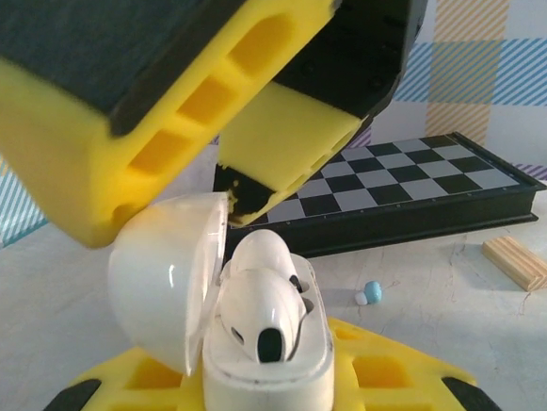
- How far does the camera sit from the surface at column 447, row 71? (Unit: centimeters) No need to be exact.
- 54 cm
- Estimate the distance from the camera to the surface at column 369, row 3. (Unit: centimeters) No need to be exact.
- 9 cm
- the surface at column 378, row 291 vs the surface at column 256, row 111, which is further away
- the surface at column 378, row 291
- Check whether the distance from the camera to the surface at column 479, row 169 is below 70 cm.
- yes
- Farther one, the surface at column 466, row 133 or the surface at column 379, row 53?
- the surface at column 466, row 133
